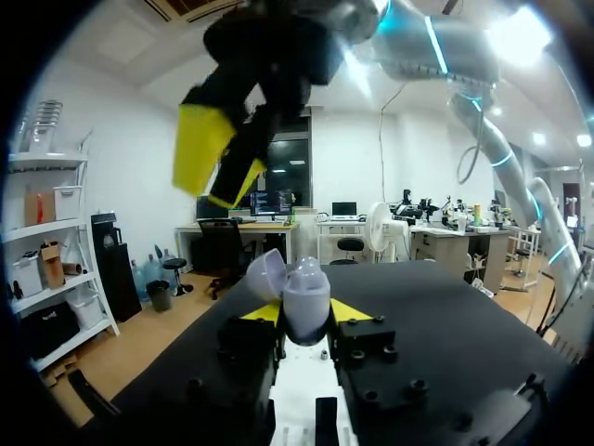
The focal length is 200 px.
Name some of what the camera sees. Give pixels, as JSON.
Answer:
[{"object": "case", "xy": [299, 293]}]

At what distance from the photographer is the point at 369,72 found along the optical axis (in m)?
1.597

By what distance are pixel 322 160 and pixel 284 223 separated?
1199 mm

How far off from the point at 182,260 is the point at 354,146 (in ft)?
9.159

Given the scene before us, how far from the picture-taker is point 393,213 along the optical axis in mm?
1716

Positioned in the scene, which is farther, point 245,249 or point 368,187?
point 368,187

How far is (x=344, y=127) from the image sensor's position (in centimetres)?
267.5

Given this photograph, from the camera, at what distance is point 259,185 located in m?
3.105

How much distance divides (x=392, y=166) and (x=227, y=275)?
284.5 centimetres

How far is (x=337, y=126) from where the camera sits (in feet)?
8.821

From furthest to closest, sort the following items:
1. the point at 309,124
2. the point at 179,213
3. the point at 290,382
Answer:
1. the point at 309,124
2. the point at 179,213
3. the point at 290,382

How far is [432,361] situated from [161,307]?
212.1 centimetres

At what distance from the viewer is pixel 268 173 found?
10.039ft

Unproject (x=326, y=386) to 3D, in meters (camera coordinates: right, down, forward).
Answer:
(0.025, 0.193, 0.177)

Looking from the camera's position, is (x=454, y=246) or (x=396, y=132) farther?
(x=396, y=132)

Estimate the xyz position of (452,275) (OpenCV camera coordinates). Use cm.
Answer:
(46.8, 15.4, 48.1)

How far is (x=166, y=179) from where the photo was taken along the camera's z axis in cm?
212.0

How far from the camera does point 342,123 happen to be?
8.759 ft
